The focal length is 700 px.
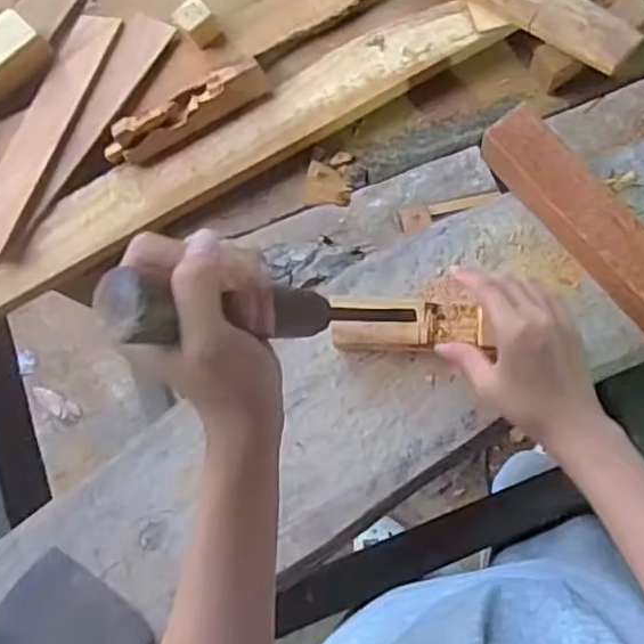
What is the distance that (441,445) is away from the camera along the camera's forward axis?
514 mm

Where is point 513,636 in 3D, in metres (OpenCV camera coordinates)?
(0.106, 0.172, 0.387)

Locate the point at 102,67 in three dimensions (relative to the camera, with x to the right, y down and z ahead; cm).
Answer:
(-20.2, -24.0, 67.6)

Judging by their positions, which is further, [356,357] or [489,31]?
[489,31]

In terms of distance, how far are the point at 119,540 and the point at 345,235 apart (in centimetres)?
87.7

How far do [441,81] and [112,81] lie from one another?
1.008 ft

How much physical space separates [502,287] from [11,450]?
1.552 ft

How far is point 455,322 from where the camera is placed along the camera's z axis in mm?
502

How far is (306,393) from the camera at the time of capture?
1.760 ft

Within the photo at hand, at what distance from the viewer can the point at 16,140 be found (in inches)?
26.45

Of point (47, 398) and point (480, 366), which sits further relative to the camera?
point (47, 398)

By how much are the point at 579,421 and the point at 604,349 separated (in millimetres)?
128

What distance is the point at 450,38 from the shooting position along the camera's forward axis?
613 millimetres

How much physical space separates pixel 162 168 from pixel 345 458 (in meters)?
0.306

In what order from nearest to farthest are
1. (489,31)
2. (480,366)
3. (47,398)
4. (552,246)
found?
(480,366), (552,246), (489,31), (47,398)

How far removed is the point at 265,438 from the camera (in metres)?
0.340

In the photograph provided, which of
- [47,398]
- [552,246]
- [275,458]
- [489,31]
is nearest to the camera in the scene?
[275,458]

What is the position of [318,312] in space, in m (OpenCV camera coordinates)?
(0.000, -0.006, 0.400)

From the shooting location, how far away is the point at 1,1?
2.340ft

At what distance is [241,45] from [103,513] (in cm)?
43.2

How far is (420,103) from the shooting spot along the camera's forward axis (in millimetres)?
646

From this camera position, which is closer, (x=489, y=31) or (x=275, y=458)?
(x=275, y=458)

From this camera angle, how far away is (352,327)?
0.511 m
